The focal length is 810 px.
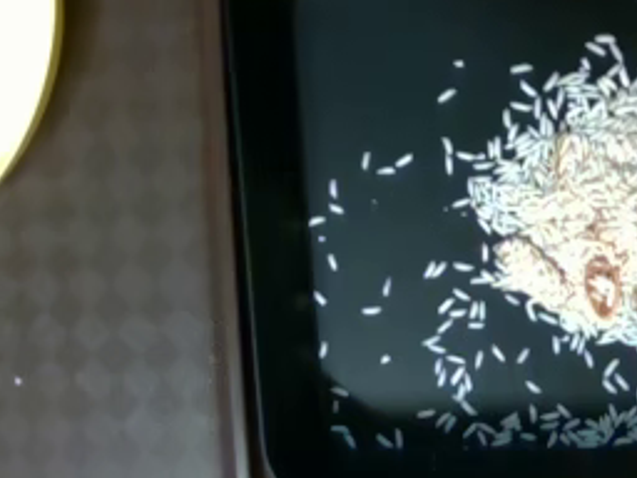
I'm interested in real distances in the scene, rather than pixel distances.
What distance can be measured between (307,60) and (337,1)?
0.022 m

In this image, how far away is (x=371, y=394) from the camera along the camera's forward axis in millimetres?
281

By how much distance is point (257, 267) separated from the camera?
0.262 meters

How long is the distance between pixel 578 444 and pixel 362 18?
16.1 cm

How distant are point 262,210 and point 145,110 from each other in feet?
0.201

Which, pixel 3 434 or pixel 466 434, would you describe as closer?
pixel 466 434

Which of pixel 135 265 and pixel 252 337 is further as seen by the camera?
pixel 135 265

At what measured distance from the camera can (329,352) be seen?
11.15 inches

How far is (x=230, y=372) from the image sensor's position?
0.291 meters

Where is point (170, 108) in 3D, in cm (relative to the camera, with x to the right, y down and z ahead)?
(-5.1, -4.5, 28.9)

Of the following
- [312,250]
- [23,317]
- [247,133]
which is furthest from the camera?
[23,317]

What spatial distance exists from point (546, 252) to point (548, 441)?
6.5cm

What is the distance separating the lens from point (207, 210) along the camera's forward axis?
288 mm

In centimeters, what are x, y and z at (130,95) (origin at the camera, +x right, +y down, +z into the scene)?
(-6.5, -5.0, 29.2)

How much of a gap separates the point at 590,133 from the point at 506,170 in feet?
0.097

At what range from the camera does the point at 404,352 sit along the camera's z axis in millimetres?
277

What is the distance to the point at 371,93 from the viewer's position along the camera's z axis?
27.3 cm

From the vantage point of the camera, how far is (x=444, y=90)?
0.879 ft

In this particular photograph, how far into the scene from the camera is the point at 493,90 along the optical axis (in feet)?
0.866

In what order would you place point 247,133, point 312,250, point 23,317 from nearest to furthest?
point 247,133, point 312,250, point 23,317

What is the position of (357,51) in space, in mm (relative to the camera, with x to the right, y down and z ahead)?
(14, -63, 274)

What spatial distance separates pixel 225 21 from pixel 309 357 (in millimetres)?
114

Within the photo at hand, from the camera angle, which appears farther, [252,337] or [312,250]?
[312,250]
